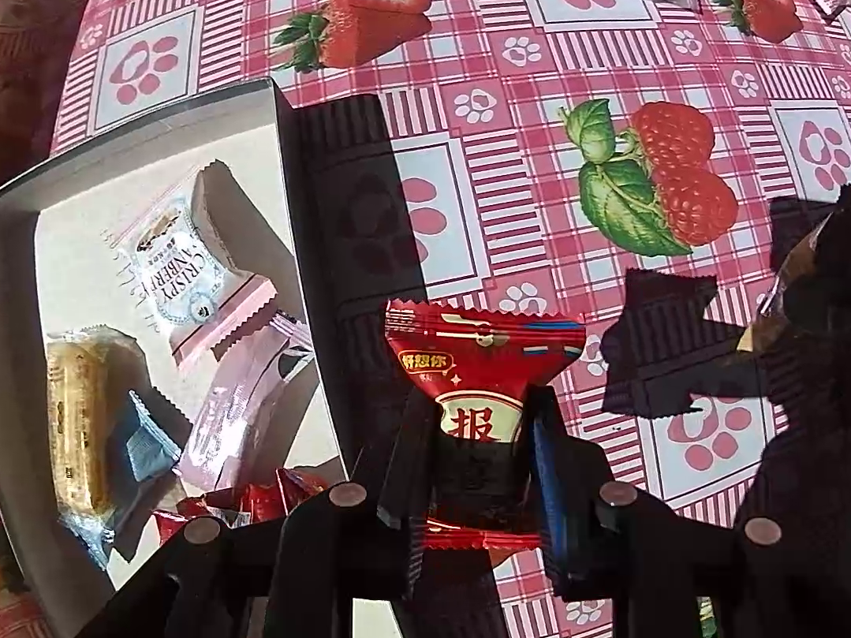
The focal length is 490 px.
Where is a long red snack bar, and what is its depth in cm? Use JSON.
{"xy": [475, 363], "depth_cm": 11.0}
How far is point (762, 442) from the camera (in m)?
0.208
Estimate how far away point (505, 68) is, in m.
0.221
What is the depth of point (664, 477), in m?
0.202
